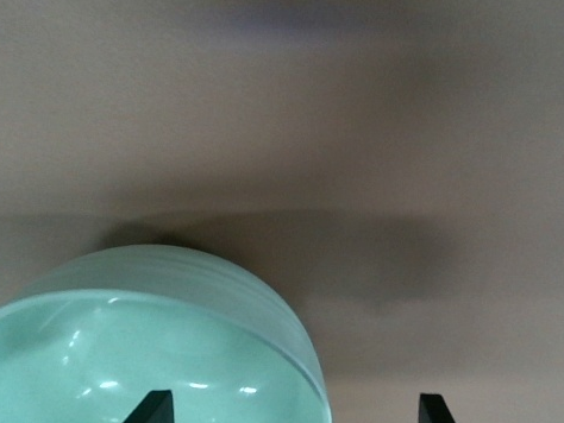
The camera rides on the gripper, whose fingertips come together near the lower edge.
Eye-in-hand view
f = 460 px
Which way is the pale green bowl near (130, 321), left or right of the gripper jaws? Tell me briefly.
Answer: Left, no doubt.
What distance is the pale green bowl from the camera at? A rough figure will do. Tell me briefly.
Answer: Roughly 21 centimeters from the viewpoint.
